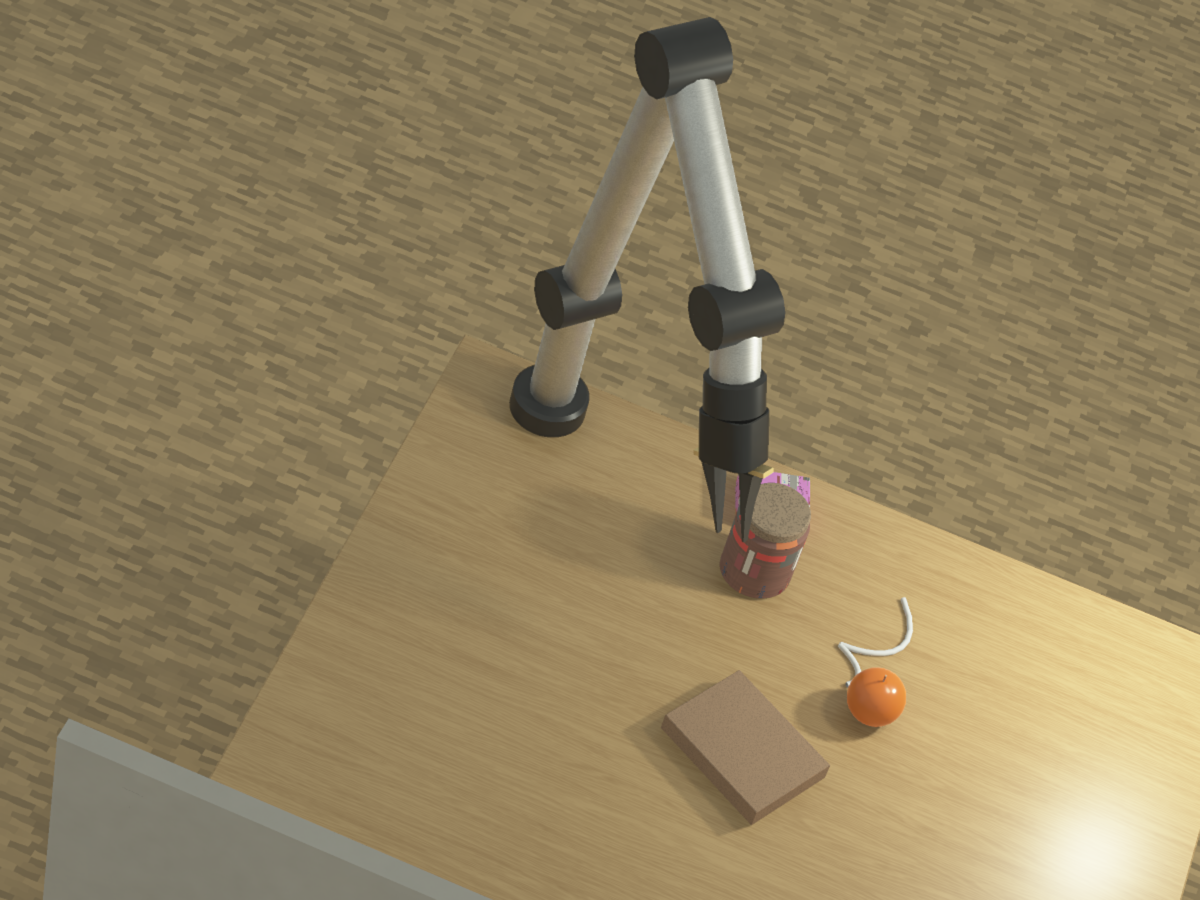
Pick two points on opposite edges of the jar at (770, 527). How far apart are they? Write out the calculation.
Real size ≈ 13.0 cm
Opposite edges: (745, 595), (786, 485)
Size in the image = √((786 − 745)² + (595 − 485)²) = 117 px
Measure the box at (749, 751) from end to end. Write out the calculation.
Real size ≈ 15.0 cm
Opposite edges: (697, 695), (792, 797)
Size in the image = √((792 − 697)² + (797 − 695)²) = 139 px
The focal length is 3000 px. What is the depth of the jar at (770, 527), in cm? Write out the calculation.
Distance = focal length × real size ÷ size in the image = 3000 × 13.0 ÷ 117 = 333.3 cm
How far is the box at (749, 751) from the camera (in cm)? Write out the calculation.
Distance = focal length × real size ÷ size in the image = 3000 × 15.0 ÷ 139 = 323.7 cm
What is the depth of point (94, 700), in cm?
379.6
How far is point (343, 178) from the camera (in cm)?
447.2
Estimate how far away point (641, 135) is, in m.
2.994
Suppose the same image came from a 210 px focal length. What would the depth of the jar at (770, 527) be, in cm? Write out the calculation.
Distance = focal length × real size ÷ size in the image = 210 × 13.0 ÷ 117 = 23.3 cm
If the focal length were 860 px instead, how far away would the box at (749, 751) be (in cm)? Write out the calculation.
Distance = focal length × real size ÷ size in the image = 860 × 15.0 ÷ 139 = 92.8 cm
